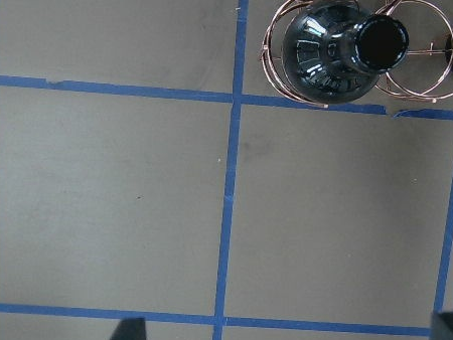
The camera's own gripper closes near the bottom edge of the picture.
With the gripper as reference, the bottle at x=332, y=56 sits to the right.
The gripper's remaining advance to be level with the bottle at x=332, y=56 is 12.9 centimetres.
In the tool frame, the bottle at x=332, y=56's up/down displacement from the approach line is 10.5 centimetres up.
